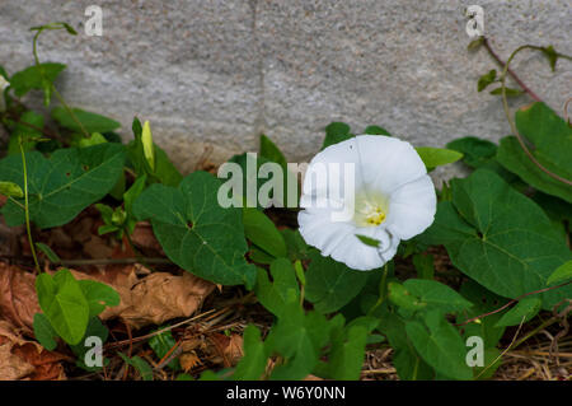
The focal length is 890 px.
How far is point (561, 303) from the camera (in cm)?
36.7
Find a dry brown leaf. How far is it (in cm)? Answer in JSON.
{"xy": [151, 295], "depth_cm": 38.7}
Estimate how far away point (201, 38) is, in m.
0.42
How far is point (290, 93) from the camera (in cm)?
43.0
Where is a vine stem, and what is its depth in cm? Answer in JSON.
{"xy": [27, 208], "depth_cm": 38.5}
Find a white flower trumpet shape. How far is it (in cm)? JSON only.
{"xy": [365, 200], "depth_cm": 37.0}
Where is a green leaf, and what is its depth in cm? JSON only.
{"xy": [198, 229], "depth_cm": 37.6}
